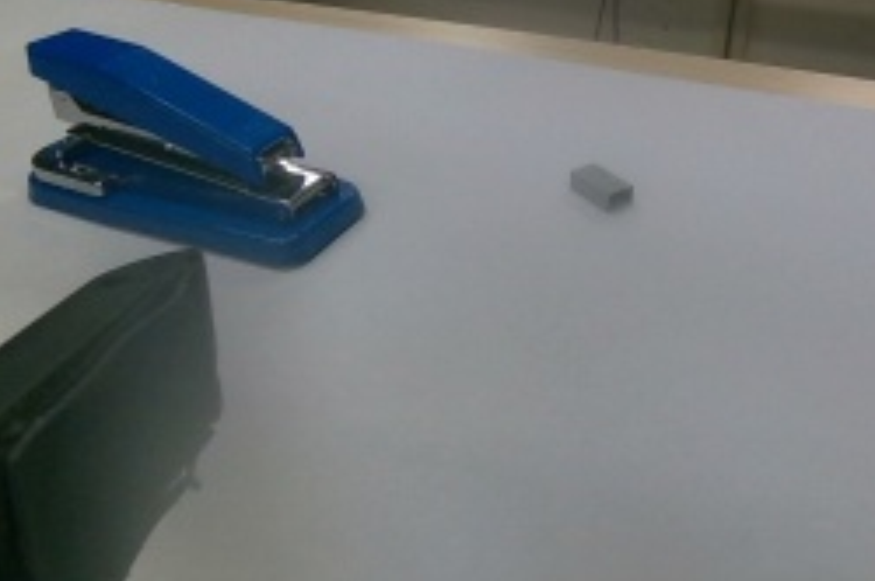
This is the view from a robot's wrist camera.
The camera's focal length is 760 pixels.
Operator: Could you estimate how far the staple block at <600, 183> is from the camera?
Robot: About 29.8 cm
Operator: Could you estimate how far the blue stapler is from the camera?
Robot: About 27.7 cm
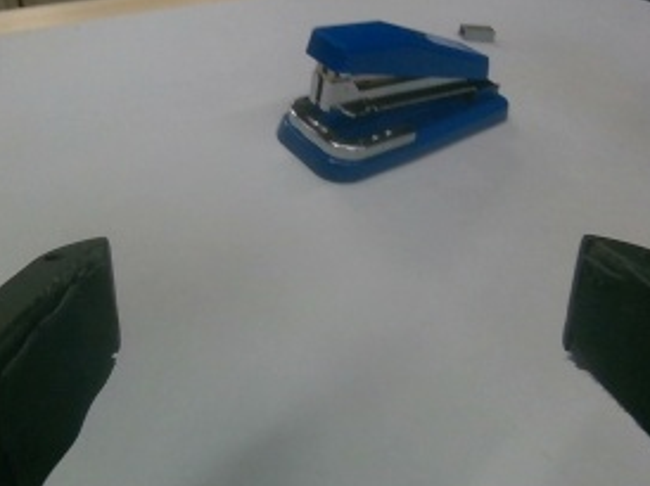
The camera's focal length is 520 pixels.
Operator: Could you estimate how far the blue stapler is from the camera?
Robot: About 25.5 cm
